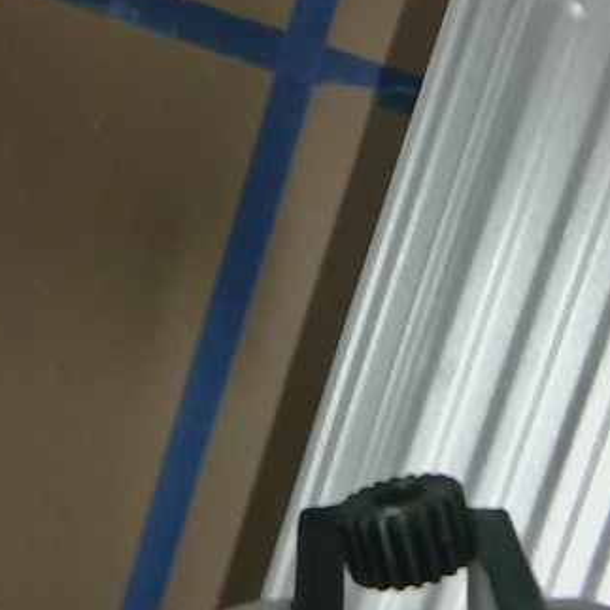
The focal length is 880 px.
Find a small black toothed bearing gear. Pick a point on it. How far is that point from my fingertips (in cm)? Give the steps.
Where the fingertips would meet: at (404, 565), depth ~ 16.0 cm
Small black toothed bearing gear: at (408, 533), depth ~ 14.0 cm
Ahead = object depth - fingertip depth = 14.0 - 16.0 = -2.0 cm
Right of the fingertips ~ -0.1 cm
Down from the fingertips ~ -1.2 cm
Straight-line distance = sqrt(ahead**2 + right**2 + down**2) = sqrt((-2.0)**2 + (-0.1)**2 + (-1.2)**2) = 2.3 cm
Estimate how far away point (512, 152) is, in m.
0.219
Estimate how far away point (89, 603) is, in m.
0.230
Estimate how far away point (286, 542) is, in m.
0.226
